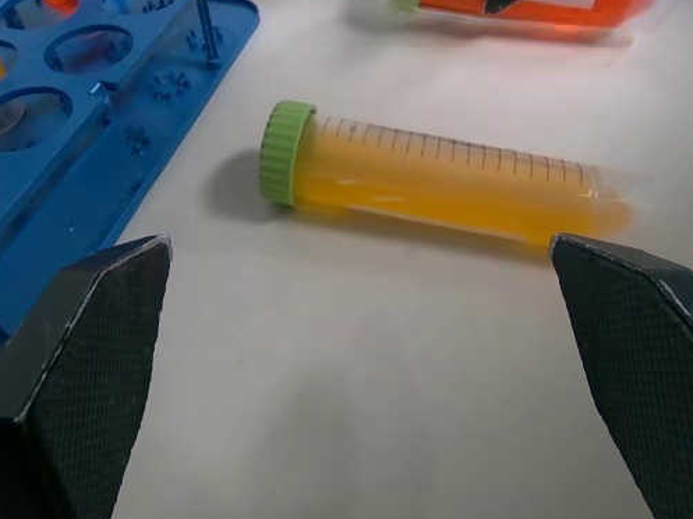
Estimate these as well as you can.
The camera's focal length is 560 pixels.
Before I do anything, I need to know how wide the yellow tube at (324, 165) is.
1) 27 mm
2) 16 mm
1) 27 mm
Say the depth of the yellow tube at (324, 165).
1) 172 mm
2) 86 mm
1) 172 mm
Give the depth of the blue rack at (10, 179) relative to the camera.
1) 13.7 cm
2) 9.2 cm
1) 13.7 cm
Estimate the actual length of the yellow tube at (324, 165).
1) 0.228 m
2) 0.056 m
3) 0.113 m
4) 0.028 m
3) 0.113 m
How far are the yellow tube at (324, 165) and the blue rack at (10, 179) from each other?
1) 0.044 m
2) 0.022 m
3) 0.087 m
3) 0.087 m
